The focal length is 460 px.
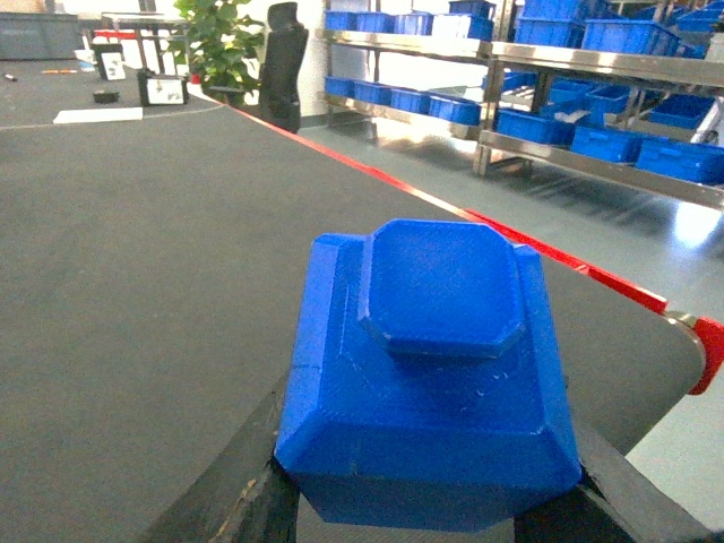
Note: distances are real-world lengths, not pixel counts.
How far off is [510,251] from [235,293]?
478 millimetres

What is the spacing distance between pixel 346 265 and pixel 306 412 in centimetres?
2.7

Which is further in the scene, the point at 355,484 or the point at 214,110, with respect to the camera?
the point at 214,110

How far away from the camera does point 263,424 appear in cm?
7.5

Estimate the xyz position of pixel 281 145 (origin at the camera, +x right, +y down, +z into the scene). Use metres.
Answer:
(-0.210, -0.318, 1.058)

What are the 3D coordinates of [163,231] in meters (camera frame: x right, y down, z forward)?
(-0.300, -0.074, 0.658)

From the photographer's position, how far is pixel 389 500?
76mm

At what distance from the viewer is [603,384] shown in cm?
41.6

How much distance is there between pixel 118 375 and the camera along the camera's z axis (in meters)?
0.397

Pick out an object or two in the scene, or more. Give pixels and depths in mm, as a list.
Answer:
- dark conveyor belt [136, 259]: 582 mm

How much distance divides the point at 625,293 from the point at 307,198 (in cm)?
50.6

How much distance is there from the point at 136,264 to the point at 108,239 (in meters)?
0.099

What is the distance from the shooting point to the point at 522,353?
0.071 metres

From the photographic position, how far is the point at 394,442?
0.065m

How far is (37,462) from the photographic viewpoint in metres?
0.319

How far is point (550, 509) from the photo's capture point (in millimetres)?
71

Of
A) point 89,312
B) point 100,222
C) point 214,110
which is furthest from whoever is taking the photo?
point 214,110

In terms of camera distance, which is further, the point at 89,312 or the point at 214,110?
the point at 214,110
